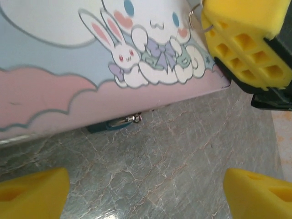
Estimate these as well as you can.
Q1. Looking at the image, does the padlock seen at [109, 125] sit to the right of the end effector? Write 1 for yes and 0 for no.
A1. 0

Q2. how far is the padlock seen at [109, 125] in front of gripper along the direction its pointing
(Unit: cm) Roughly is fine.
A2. 3 centimeters more.

